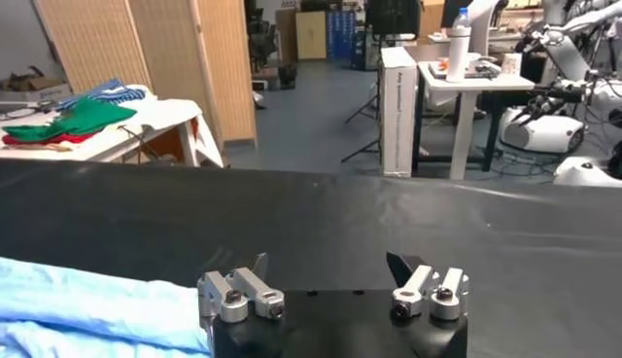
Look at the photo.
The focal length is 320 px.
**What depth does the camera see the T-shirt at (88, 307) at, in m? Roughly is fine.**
0.35 m.

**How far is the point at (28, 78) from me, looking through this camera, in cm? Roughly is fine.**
295 cm.

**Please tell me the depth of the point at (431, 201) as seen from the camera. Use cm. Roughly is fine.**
51 cm.

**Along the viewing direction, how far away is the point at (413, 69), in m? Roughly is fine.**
1.14 m.

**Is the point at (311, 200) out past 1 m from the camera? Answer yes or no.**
No.

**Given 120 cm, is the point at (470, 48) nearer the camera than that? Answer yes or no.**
No.

